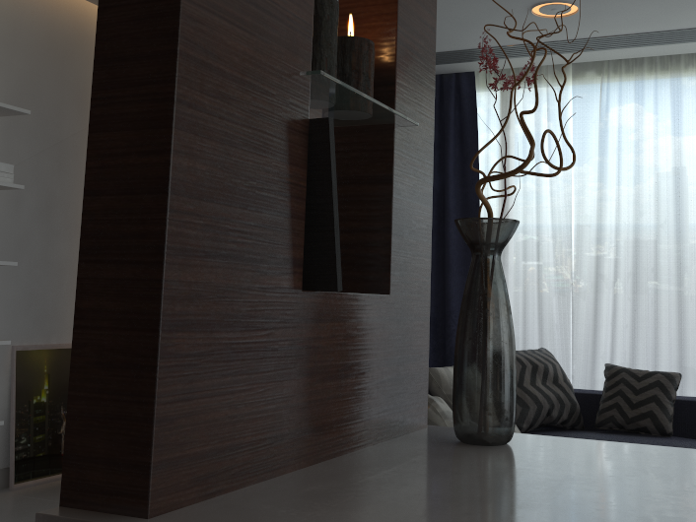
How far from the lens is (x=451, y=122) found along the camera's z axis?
589cm

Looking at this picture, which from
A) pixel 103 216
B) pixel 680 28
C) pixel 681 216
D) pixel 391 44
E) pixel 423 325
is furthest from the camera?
pixel 681 216

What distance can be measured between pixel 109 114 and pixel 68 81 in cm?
417

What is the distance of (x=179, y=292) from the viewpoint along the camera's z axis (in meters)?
0.88

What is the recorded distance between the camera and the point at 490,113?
231 inches

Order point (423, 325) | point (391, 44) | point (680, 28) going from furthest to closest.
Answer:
point (680, 28)
point (423, 325)
point (391, 44)

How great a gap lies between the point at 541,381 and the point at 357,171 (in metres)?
3.55

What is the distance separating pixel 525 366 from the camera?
4699 mm

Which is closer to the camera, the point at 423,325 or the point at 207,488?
the point at 207,488

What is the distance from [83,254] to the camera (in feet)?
2.96

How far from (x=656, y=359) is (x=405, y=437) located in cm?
433

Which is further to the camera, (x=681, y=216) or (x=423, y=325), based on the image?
(x=681, y=216)

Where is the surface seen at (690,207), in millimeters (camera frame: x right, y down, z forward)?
(2125, -330, 5308)

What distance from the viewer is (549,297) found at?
5.65 m

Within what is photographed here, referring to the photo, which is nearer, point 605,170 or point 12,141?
point 12,141

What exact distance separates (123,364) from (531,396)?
3.94m

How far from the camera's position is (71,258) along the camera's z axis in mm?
4852

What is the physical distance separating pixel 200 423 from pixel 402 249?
56 cm

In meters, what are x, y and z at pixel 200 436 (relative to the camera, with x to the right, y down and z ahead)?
(-0.15, 0.18, 0.92)

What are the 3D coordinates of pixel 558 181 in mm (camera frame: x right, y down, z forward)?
(1386, -521, 5662)

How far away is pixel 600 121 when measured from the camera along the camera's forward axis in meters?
5.48

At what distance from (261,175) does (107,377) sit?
285 millimetres

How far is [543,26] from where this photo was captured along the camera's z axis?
189 inches
